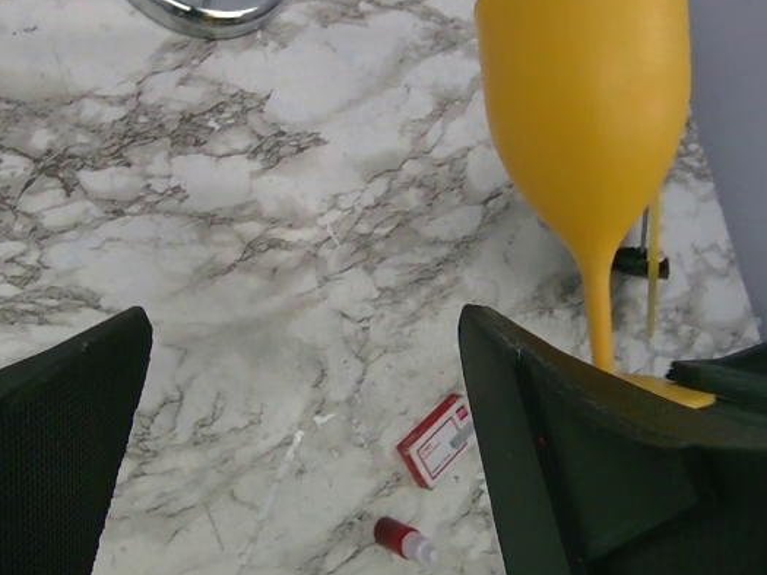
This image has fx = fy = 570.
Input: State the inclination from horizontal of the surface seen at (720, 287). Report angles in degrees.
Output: about 0°
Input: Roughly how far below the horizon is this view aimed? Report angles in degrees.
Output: about 55°
